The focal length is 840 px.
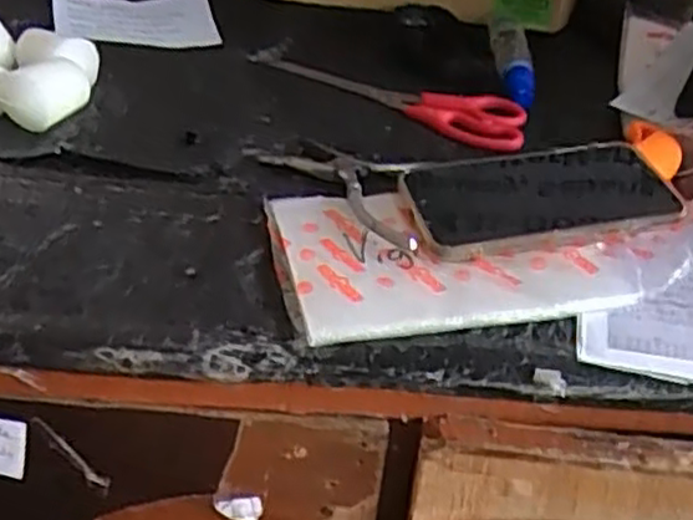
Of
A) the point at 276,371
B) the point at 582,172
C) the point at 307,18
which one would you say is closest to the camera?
the point at 276,371

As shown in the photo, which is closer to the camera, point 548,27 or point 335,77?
point 335,77

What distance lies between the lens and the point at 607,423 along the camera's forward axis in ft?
1.36

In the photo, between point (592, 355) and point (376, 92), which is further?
point (376, 92)

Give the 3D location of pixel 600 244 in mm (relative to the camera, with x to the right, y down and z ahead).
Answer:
(143, -9, 467)

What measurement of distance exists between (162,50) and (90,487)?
33.1 centimetres

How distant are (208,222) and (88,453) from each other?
5.40 inches

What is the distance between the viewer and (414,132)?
0.57 metres

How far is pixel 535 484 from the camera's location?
1.340 ft

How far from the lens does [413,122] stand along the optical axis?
0.58 meters

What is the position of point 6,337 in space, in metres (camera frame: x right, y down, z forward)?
(-0.153, 0.035, 0.390)

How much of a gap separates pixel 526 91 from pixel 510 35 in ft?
0.30

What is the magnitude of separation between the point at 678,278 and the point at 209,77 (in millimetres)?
349

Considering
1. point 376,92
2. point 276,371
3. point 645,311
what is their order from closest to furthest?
point 276,371, point 645,311, point 376,92

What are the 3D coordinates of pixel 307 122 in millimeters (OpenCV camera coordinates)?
(-26, -93, 570)

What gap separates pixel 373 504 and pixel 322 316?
0.10 meters

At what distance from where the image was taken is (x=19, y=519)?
44.3 cm

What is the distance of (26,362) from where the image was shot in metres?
0.39

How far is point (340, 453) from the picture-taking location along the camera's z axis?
42.0 centimetres

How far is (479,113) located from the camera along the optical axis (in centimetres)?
58.4

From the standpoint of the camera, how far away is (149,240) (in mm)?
460

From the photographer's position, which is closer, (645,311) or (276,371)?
(276,371)

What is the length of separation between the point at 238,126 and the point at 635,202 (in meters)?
0.26
